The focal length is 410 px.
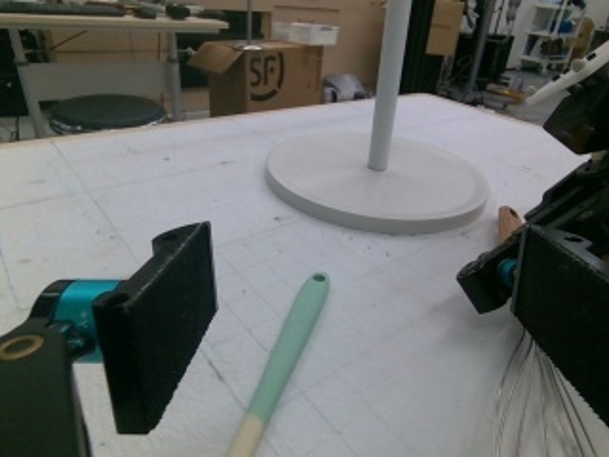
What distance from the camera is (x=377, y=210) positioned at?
0.32 meters

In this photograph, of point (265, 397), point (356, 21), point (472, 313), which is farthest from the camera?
point (356, 21)

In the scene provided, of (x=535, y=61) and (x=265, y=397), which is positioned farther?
(x=535, y=61)

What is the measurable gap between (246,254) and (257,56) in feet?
5.57

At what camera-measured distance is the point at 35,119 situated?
1.70 metres

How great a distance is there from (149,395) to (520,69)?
5.21 meters

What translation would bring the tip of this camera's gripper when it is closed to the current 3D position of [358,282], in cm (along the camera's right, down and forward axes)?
(1.9, 2.7, 14.5)

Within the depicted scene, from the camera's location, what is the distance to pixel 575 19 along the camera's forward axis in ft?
13.29

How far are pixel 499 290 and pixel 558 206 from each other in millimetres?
61

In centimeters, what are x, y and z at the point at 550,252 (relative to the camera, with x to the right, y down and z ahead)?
(5.2, 0.5, 8.4)

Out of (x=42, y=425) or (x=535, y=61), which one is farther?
(x=535, y=61)

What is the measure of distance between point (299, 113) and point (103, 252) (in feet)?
1.23

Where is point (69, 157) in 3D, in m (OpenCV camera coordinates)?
(-0.219, -0.067, 0.396)

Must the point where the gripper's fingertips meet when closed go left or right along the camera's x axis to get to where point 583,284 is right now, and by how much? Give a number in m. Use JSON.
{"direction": "right", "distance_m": 0.036}

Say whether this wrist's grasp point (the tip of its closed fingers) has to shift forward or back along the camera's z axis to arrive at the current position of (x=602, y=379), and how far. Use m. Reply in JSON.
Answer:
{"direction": "back", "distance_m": 0.044}

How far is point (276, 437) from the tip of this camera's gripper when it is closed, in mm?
98

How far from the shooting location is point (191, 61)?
6.183 ft

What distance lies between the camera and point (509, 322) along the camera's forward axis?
9.19 inches

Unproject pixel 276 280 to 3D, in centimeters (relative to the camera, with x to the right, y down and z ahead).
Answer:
(-1.7, 3.2, 25.5)

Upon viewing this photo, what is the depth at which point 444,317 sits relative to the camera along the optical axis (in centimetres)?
23.5

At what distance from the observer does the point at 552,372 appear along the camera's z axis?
0.668 ft

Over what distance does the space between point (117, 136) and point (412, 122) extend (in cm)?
37.8

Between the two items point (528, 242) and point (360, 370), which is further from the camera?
point (360, 370)

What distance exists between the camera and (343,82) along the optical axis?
2565 millimetres

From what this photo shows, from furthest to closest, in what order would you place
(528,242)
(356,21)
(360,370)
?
1. (356,21)
2. (360,370)
3. (528,242)

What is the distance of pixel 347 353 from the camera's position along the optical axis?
0.21 metres

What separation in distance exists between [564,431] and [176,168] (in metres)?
0.35
